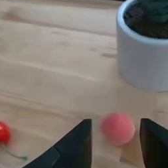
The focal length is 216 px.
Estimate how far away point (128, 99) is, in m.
0.254
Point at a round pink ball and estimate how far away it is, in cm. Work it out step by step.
Location: (117, 129)
Edges: (107, 115), (129, 141)
Apparent size = sqrt((129 - 107)^2 + (141 - 115)^2) = 34 px
Physical size ≈ 3.2 cm
Distance from the camera = focal length * physical size / apparent size = 216 * 3.2 / 34 = 20.3 cm
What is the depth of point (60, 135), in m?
0.232
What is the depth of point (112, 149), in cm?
21.8
